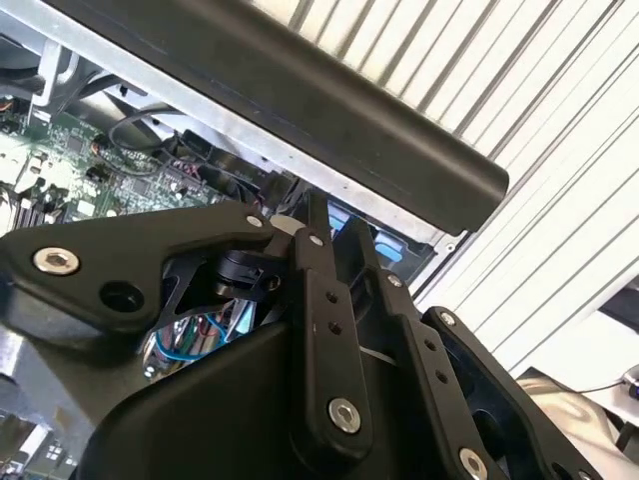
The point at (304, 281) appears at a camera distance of 9.7 centimeters.
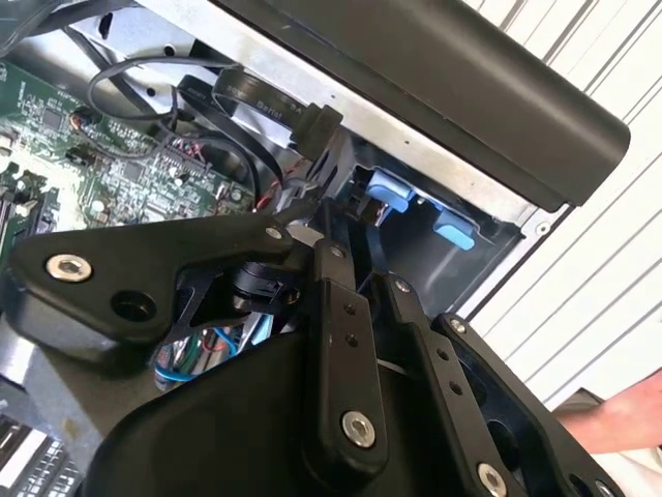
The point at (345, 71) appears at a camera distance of 12.4 centimeters.
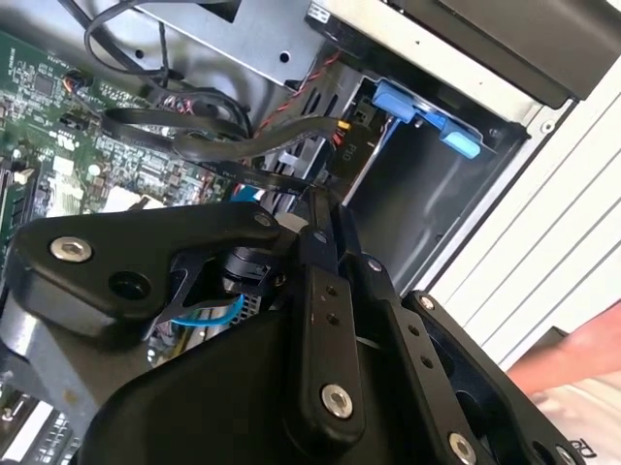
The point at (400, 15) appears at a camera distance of 12.5 centimeters.
